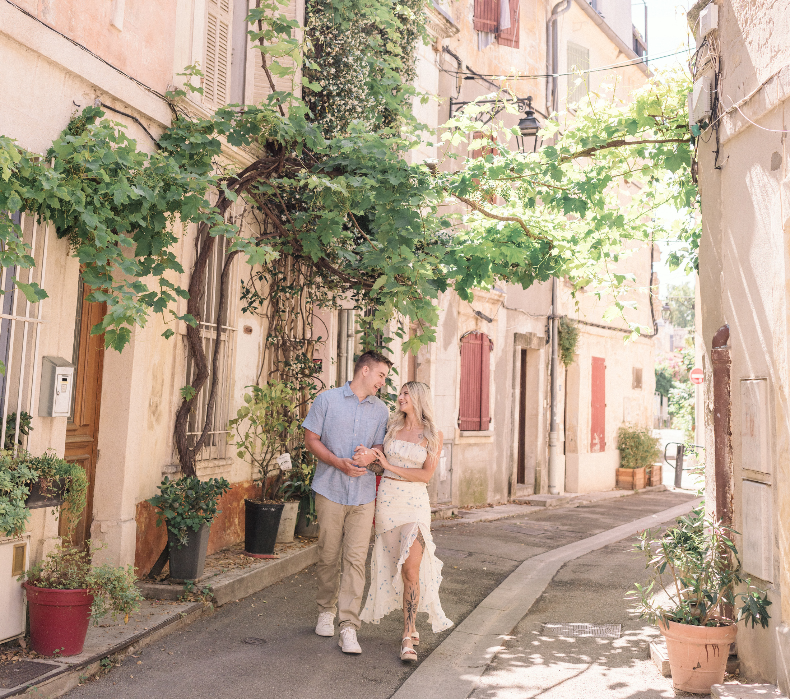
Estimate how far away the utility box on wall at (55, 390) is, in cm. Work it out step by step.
Edge pixels: (58, 356), (54, 416)
Real span: about 36.8 cm
Span in pixels = sqrt((58 - 54)^2 + (416 - 356)^2) = 60 px
Focal length: about 780 px
Distance = focal length * real span / span in pixels = 780 * 36.8 / 60 = 478.4 cm
